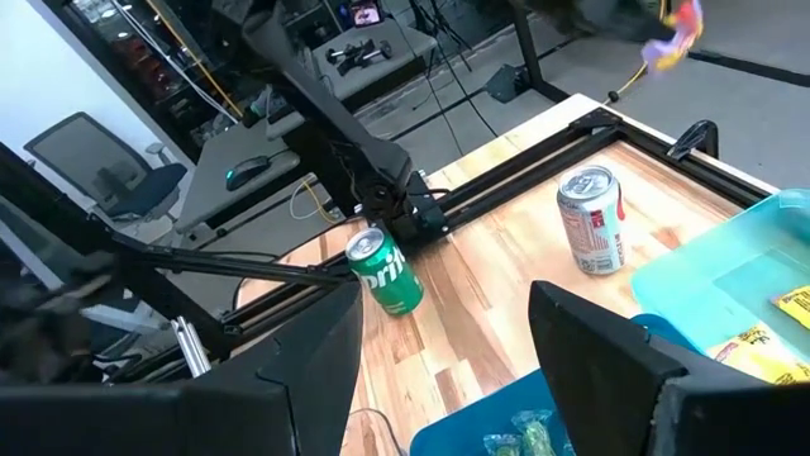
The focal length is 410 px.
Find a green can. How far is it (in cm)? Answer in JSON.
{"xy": [377, 264], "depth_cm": 51.2}
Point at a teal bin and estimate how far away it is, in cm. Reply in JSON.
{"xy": [710, 285], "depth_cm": 42.3}
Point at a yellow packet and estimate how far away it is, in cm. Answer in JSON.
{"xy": [754, 354], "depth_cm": 34.7}
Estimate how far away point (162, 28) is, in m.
3.06
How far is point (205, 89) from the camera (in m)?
3.25
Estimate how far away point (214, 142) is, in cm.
144.8
